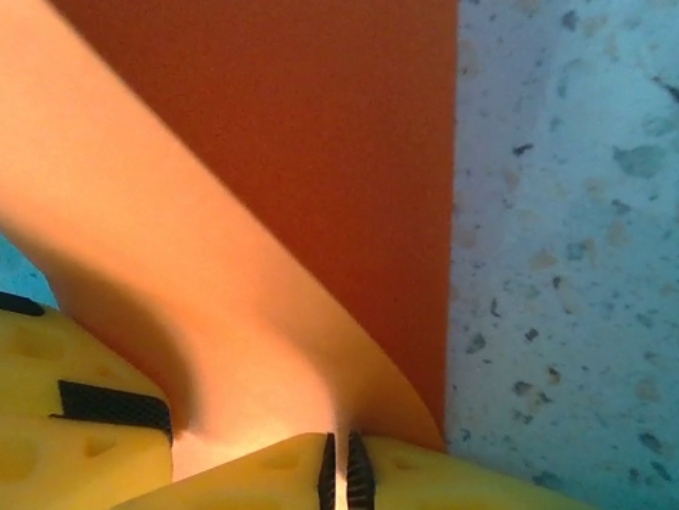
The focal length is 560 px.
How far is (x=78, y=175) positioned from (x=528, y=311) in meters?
0.066

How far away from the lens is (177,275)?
9.1 centimetres

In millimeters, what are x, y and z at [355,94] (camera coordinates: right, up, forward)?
(2, 19, 68)

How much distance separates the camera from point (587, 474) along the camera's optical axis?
0.233ft

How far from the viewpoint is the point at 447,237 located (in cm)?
7.3

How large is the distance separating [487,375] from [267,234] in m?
0.035

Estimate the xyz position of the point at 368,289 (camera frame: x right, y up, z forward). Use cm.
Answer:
(0.4, -0.5, 7.6)

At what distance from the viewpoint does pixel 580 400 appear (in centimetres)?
6.9

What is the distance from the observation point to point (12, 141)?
0.084 meters

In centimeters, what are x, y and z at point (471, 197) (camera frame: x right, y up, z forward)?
(1.6, 0.7, 6.9)

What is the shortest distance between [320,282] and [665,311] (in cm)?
4.0

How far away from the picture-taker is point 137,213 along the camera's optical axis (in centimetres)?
8.2

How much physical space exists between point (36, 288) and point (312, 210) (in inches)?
3.95

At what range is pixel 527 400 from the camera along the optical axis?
7.3 cm

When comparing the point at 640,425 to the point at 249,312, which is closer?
the point at 640,425

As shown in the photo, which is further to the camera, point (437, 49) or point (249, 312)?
point (249, 312)

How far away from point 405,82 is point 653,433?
50 millimetres

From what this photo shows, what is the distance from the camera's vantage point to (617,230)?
0.061m

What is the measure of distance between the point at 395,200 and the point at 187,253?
0.033m

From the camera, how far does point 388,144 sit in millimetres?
70
